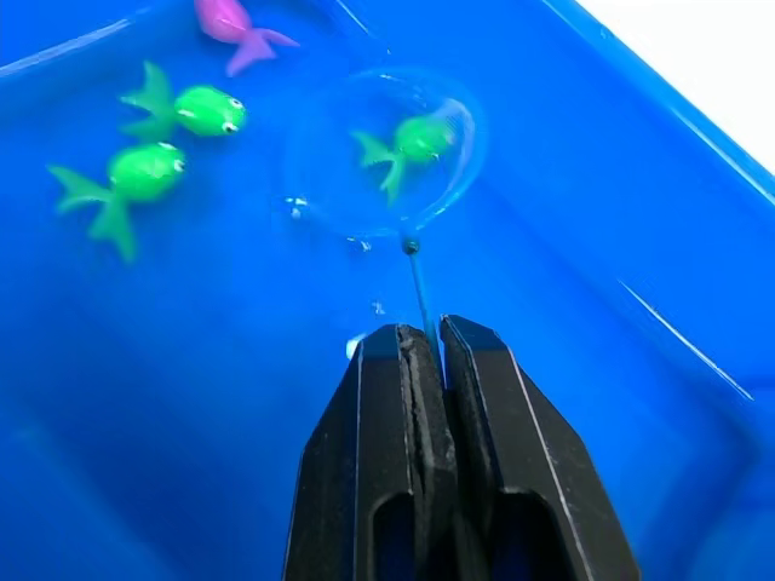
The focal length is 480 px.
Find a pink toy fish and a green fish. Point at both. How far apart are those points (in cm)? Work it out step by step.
Pink toy fish: pixel (224, 21), depth ≈ 16.5 cm
Green fish: pixel (211, 114), depth ≈ 15.1 cm
Difference in the image plane ≈ 3.8 cm
Depth difference = 16.5 − 15.1 = 1.4 cm
Distance = √(difference in the image plane² + depth difference²) = √(3.8² + 1.4²) = 4.0 cm
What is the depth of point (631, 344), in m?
0.16
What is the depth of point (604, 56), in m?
0.13
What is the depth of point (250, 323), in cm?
13.8
